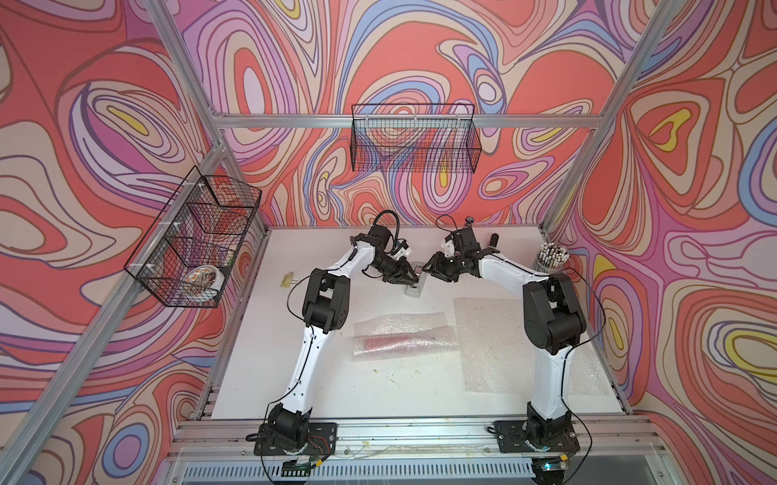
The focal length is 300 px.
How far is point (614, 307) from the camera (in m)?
0.89
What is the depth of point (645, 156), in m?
0.77
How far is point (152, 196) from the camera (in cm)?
69.8
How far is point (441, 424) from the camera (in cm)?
78.3
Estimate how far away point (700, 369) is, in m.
0.64
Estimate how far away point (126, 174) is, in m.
0.63
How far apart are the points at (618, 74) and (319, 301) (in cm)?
101.7
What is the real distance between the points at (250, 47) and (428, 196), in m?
0.71
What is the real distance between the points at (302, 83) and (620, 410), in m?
1.26
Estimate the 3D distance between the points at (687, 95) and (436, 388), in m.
0.92
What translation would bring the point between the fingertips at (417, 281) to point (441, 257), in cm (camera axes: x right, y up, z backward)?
6.6, 8.2, 8.7
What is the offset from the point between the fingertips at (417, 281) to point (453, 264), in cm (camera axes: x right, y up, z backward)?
9.4, 6.2, 12.6
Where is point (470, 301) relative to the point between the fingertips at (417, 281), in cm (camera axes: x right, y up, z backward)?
17.9, -6.7, -0.5
